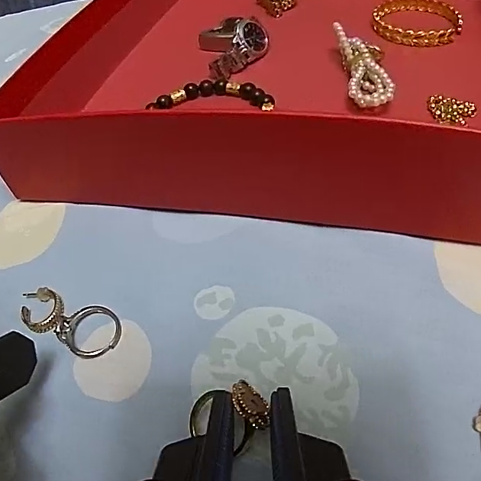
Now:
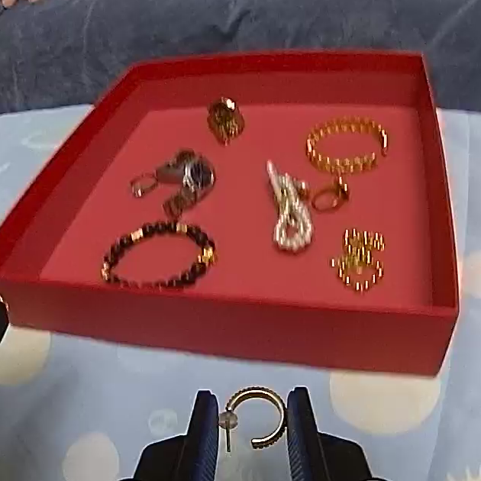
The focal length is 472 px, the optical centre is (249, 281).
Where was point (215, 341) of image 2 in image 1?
[289, 195]
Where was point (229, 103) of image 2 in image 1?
out of view
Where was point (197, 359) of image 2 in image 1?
[258, 225]
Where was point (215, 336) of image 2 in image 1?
[290, 185]
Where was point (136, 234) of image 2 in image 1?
[177, 94]
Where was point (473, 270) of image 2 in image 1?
out of view
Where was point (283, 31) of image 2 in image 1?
out of view
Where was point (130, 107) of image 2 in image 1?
out of view
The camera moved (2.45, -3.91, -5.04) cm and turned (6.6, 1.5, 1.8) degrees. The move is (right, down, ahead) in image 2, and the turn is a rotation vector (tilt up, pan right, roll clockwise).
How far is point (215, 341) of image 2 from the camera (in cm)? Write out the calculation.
Same point in image 1: (289, 195)
Lens distortion: small
Without the rotation = (289, 195) rotated by (-6.6, -1.5, -1.8) degrees = (274, 249)
Shift in y = 249 − 341 = -92 px
Pixels from centre = 249 − 281 = -32 px
Depth = (focal length × move down − pixels from centre × move ahead) / shift = (472 × (-3.91) − (-32) × (-5.04)) / (-92) = (-1845.52 − 161.28) / (-92) = -2006.8 / (-92) = 21.8 cm
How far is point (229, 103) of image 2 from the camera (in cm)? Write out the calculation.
Same point in image 1: out of view, so can't triangulate
Depth ≈ 34.7 cm
